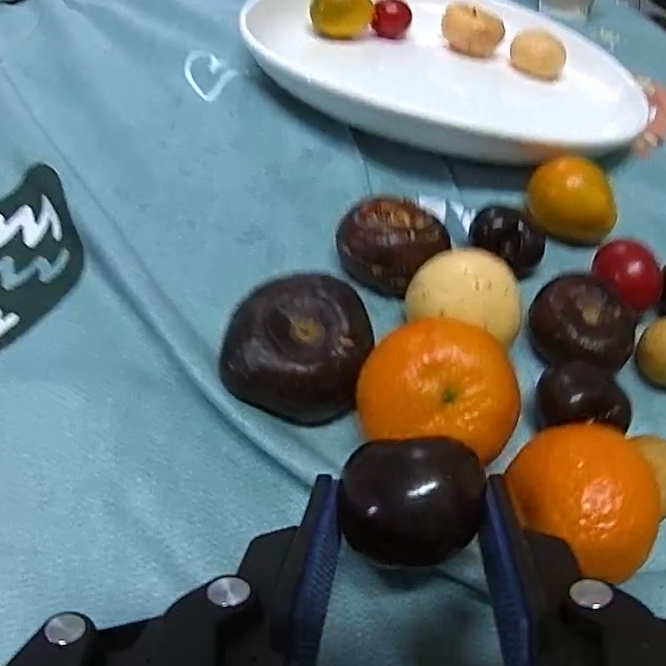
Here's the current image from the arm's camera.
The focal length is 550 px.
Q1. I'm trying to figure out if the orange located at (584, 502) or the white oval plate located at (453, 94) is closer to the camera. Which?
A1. the orange

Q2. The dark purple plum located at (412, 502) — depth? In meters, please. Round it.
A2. 0.11 meters

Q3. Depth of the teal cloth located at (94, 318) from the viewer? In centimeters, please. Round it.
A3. 16 centimeters

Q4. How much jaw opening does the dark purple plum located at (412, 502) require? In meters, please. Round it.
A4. 0.03 meters

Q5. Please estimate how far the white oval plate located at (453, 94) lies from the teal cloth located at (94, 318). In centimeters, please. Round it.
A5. 23 centimeters

